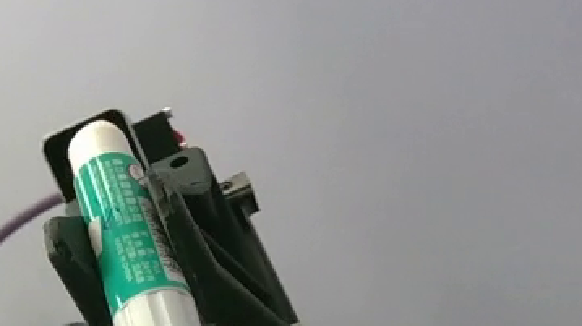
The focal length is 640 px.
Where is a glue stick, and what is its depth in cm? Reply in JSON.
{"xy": [151, 304], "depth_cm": 14.0}
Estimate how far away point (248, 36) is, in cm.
59.8
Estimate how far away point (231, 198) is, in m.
0.263
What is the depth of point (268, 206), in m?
0.649
